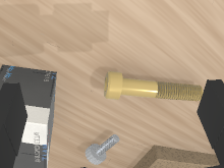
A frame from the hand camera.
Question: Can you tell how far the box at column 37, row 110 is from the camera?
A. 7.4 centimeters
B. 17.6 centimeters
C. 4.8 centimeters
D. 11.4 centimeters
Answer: B

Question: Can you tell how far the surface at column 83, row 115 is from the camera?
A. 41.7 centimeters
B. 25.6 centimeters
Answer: B

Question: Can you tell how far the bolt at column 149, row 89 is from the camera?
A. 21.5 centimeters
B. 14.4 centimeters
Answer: A

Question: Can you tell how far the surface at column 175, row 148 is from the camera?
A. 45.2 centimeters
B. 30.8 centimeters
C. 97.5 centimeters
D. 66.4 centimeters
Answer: B

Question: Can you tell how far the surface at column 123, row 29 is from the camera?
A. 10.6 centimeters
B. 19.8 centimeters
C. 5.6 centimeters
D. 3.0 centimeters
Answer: B

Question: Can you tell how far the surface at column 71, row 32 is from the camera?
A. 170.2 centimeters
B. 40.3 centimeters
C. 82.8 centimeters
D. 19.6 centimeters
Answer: D

